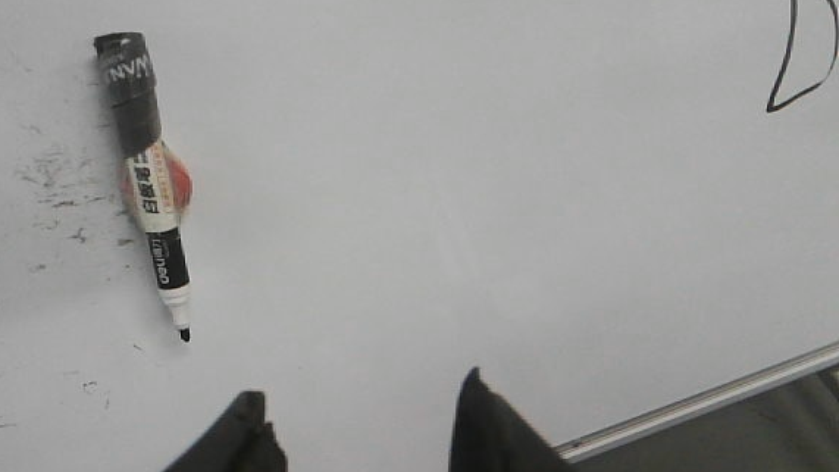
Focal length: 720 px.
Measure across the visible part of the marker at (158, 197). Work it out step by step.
Actual span ~ 13.1 cm
Endpoints: (117, 33), (189, 319)
Span in pixels = sqrt((189 - 117)**2 + (319 - 33)**2) = 295 px
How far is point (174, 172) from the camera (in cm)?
32.1
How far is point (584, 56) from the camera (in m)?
0.373
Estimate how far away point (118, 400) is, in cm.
37.5
